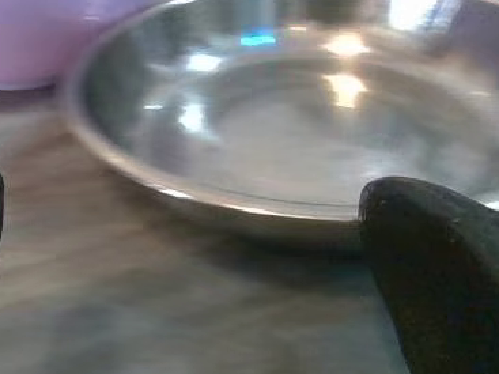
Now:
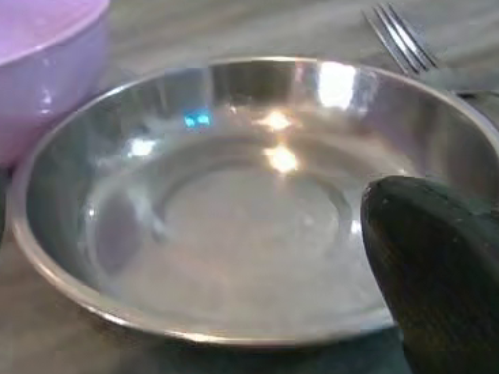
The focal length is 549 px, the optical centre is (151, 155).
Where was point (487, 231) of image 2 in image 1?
on the gripper
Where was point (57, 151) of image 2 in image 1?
[110, 55]
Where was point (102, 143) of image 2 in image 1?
[157, 51]
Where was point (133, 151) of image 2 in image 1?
[190, 63]
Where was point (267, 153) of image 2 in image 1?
[329, 77]
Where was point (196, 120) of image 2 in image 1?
[257, 38]
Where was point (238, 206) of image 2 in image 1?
[298, 123]
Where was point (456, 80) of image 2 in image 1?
out of view
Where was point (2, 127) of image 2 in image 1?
[52, 27]
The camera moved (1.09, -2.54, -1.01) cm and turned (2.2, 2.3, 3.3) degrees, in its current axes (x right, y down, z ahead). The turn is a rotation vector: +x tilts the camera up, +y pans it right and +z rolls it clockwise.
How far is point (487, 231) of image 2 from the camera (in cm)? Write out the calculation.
In image 1: it moves with the camera, so can't triangulate
Estimated depth: about 7.0 cm
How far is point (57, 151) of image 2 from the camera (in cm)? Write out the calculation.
In image 1: (110, 55)
Lens distortion: small
With the camera's turn undone = (110, 55) rotated by (-2.2, -2.3, -3.3) degrees = (83, 79)
Disparity in y = 79 - 151 = -72 px
Pixels from centre = 79 - 155 = -76 px
Depth = (focal length * move down - pixels from centre * move ahead) / disparity = (549 * (-2.54) - (-76) * (-1.01)) / (-72) = (-1394.46 - 76.76) / (-72) = -1471.22 / (-72) = 20.4 cm
